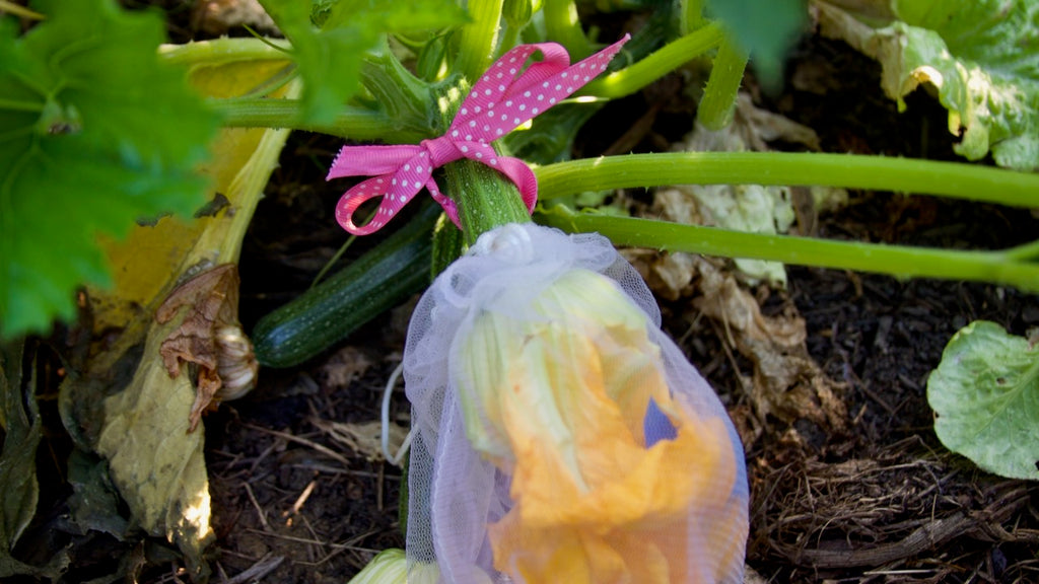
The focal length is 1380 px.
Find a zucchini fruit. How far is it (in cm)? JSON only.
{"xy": [349, 297], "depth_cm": 52.5}
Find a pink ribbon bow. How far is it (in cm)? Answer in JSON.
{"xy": [467, 134], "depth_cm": 44.0}
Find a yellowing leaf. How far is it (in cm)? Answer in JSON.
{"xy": [134, 306], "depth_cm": 51.6}
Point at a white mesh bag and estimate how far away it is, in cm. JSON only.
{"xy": [563, 426], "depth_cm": 37.5}
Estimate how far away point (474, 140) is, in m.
0.441
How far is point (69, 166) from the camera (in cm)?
35.8
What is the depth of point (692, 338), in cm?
53.5
